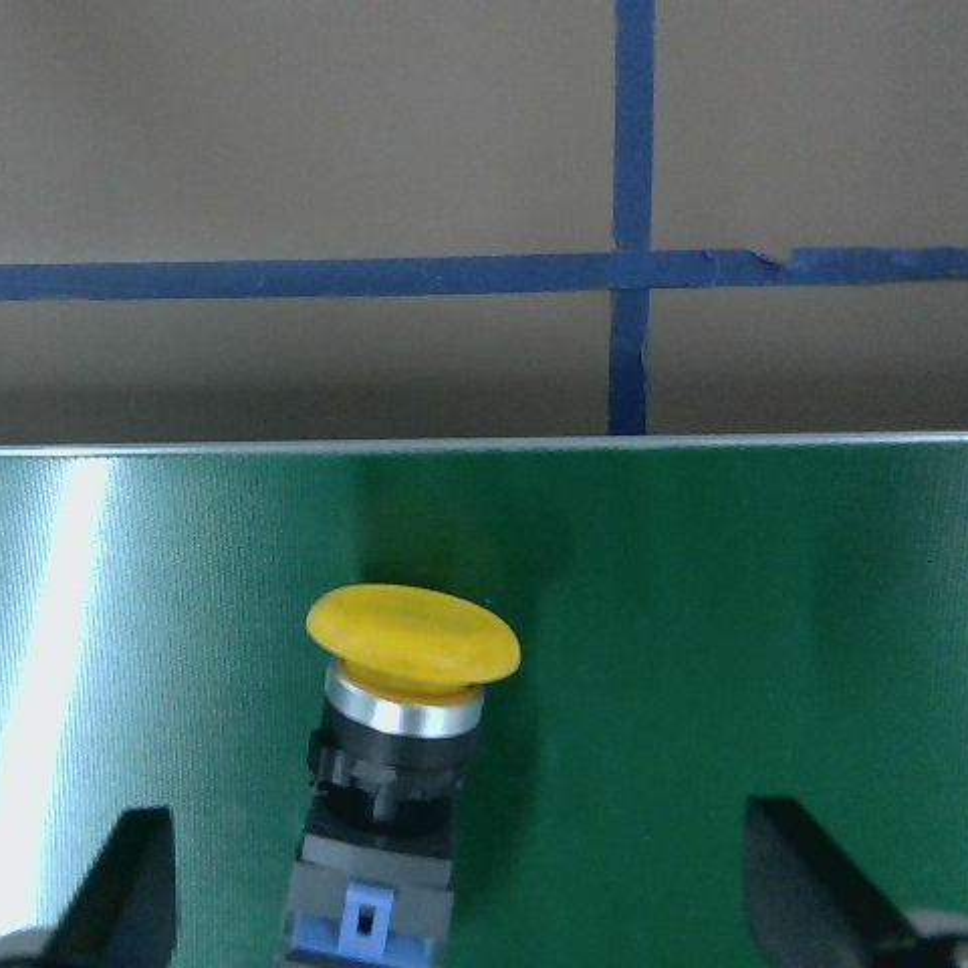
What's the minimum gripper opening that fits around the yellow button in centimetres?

Roughly 2.2 cm.

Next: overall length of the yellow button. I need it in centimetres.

Roughly 4.1 cm.

